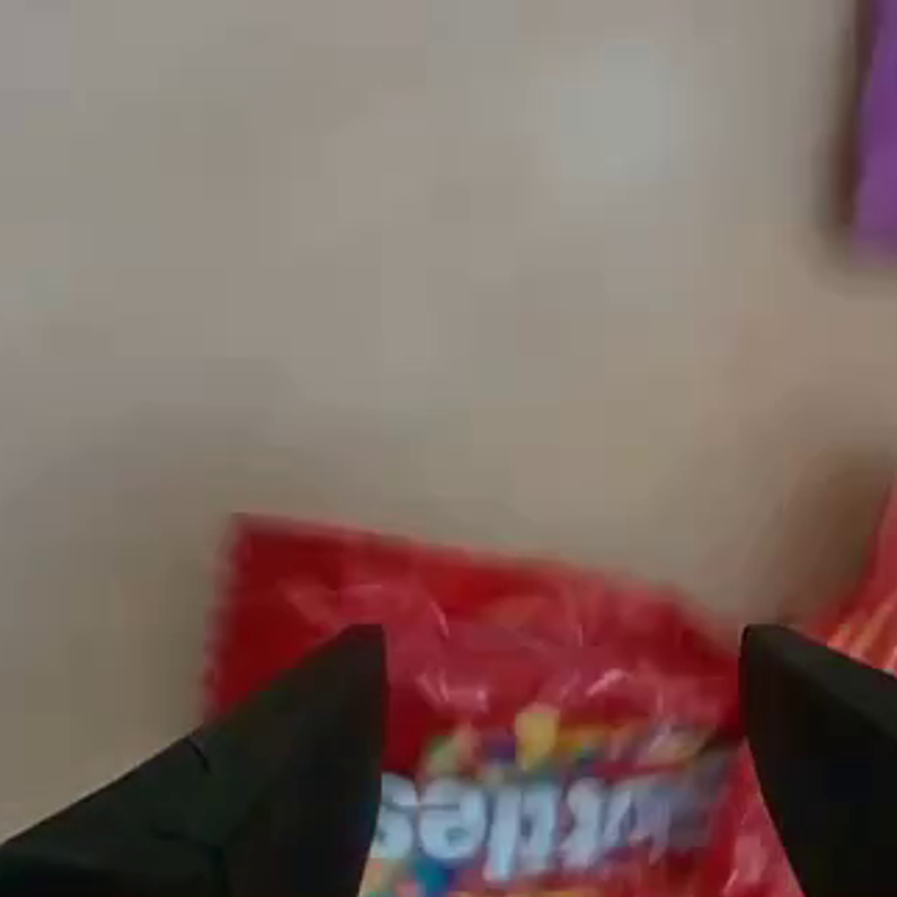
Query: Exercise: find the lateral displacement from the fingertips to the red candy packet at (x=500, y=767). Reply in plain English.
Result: Approximately 0.007 m to the left.
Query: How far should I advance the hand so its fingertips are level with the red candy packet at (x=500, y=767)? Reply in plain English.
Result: Close to 0.006 m.
